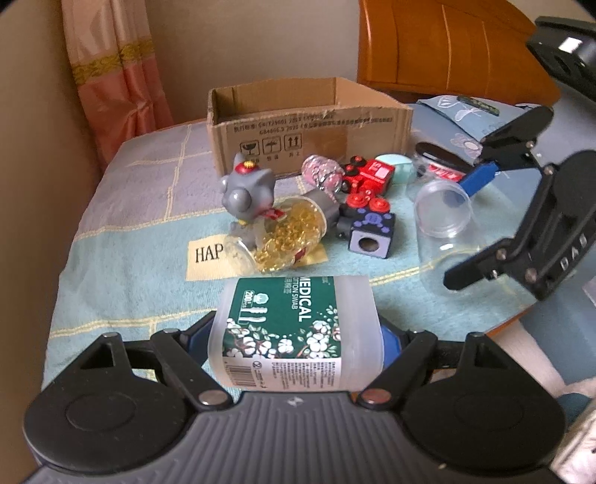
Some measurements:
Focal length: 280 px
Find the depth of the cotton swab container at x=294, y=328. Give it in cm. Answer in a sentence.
The distance from the camera to the cotton swab container at x=294, y=328 is 12.0 cm.
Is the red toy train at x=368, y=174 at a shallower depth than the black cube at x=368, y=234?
no
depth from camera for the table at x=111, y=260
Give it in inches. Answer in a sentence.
The z-distance from the camera to the table at x=111, y=260 is 9.2 in.
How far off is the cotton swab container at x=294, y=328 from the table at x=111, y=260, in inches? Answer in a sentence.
Measured in 3D, the distance from the table at x=111, y=260 to the cotton swab container at x=294, y=328 is 8.5 in.
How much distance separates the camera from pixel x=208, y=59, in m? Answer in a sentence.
Along the camera's viewing axis, pixel x=208, y=59 is 0.777 m out.
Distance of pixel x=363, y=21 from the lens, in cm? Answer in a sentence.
The z-distance from the camera to pixel x=363, y=21 is 67.9 cm.
